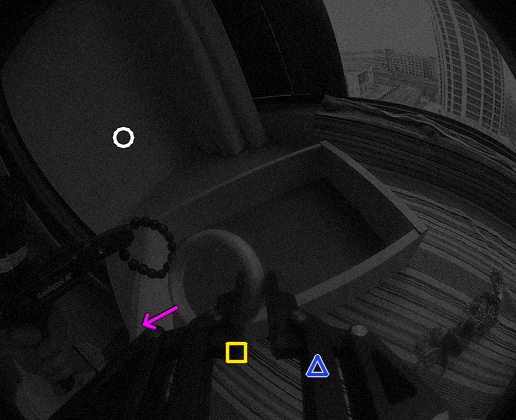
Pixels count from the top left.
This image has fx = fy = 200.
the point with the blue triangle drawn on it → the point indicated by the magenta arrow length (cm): 33.0
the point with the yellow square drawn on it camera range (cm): 6.2
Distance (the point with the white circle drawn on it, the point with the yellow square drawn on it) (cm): 90.4
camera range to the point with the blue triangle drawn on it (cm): 5.0
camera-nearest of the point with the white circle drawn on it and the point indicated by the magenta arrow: point indicated by the magenta arrow
